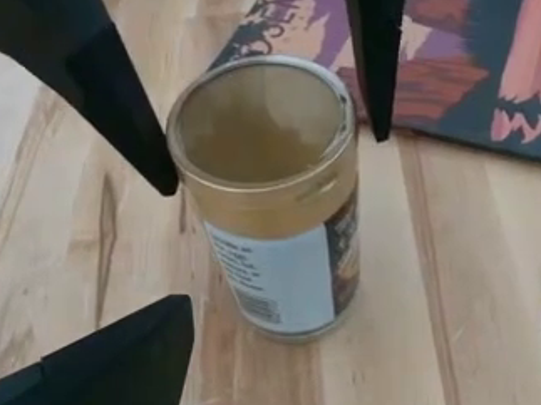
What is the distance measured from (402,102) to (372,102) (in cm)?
16.7

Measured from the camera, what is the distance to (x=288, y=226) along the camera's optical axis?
0.165 metres

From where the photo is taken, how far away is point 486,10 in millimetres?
352

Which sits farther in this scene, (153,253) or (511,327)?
(153,253)

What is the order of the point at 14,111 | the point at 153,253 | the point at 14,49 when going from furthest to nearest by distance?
the point at 14,111 > the point at 153,253 > the point at 14,49

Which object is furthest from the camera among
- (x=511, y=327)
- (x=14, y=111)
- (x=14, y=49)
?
(x=14, y=111)

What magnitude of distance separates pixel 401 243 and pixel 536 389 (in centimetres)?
9.0

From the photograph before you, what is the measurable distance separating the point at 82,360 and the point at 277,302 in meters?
0.129

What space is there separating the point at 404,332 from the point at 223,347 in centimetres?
8.1

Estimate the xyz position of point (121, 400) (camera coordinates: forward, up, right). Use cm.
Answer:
(7.9, -2.9, -2.1)

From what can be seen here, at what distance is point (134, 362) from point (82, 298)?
0.202m

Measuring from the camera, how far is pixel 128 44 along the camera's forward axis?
1.295 ft

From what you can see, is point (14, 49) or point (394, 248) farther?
point (394, 248)

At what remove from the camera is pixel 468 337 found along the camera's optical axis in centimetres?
22.8

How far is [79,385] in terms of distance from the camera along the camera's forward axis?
0.070 metres

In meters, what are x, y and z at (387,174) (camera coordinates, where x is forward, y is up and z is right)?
(0.290, 0.015, 0.064)

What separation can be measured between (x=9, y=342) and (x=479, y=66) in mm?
296

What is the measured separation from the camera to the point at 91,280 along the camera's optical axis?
0.277 m

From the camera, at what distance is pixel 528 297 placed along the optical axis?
0.235 metres

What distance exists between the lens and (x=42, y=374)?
0.073m

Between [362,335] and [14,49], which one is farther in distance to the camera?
[362,335]

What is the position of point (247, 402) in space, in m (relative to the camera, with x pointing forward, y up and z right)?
(0.227, -0.085, -0.009)

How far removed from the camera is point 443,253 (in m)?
0.256
